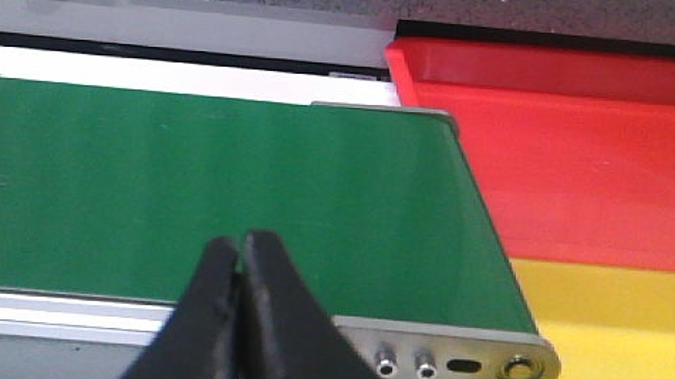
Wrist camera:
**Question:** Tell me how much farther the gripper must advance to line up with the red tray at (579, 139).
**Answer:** 14.2 in

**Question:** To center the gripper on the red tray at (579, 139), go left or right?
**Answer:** right

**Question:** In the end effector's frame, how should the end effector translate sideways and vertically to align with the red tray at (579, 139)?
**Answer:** 9.2 in to the right and 5.1 in down

